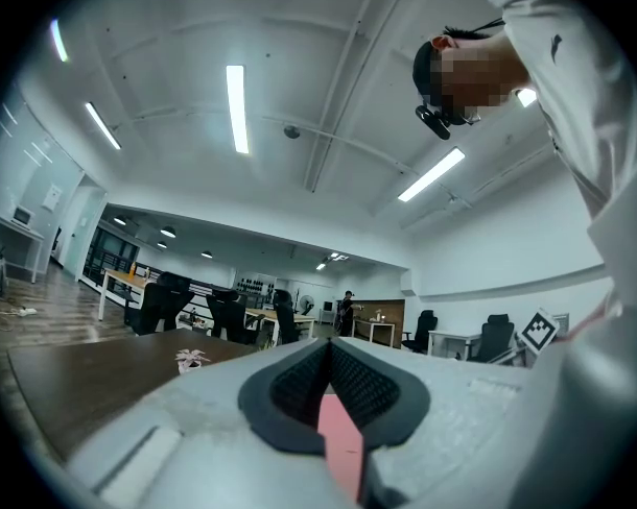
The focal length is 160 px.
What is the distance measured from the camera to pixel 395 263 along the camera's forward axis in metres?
3.277

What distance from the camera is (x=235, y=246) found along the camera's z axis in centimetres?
426.0

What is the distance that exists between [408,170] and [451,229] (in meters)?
1.604

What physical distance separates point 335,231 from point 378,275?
2.629 metres

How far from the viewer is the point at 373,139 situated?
6.533 feet

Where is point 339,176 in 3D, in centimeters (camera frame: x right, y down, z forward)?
(41.1, -152.0, 286.1)

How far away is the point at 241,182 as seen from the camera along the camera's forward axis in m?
2.913

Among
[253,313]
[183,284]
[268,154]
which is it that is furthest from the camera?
[268,154]

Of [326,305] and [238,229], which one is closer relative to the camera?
[238,229]

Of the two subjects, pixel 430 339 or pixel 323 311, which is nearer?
pixel 430 339

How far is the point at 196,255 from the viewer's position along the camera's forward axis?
4.016 metres

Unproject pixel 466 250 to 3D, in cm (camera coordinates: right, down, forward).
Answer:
(269.7, -7.7, 222.2)

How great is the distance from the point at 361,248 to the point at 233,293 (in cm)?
250.9

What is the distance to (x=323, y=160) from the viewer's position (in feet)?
7.976

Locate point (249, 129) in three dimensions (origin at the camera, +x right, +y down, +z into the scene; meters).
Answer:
(-1.183, -2.115, 2.135)

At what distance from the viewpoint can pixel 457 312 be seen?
2.202 metres

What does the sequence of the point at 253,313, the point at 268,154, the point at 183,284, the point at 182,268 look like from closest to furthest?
the point at 183,284 → the point at 253,313 → the point at 268,154 → the point at 182,268

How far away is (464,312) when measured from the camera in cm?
207.9

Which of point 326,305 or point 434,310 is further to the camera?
point 326,305

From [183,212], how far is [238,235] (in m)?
1.853

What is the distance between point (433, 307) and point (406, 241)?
165.2 cm

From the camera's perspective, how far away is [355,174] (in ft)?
8.913

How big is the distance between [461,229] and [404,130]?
6.884ft
